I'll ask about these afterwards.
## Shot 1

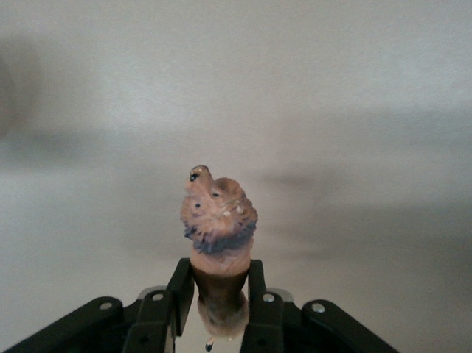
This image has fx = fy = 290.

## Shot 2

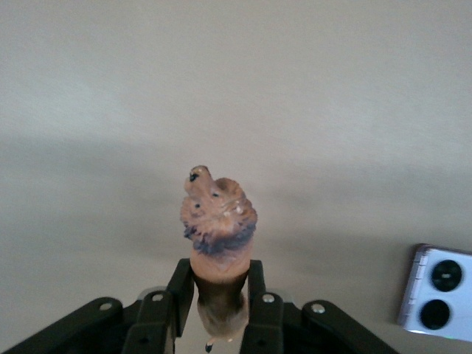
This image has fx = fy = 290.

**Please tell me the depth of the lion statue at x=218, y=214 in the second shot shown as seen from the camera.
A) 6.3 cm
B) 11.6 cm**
B

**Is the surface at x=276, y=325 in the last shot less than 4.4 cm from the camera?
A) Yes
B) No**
B

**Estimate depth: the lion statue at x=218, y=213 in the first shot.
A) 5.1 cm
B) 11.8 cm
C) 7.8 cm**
B

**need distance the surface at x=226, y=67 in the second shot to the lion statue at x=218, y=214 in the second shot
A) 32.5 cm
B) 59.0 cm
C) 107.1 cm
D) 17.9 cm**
D

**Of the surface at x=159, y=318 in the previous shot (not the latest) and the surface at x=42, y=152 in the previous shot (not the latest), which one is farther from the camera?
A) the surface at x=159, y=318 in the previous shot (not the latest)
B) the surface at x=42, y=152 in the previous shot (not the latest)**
B

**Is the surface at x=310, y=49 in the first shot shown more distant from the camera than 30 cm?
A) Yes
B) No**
B

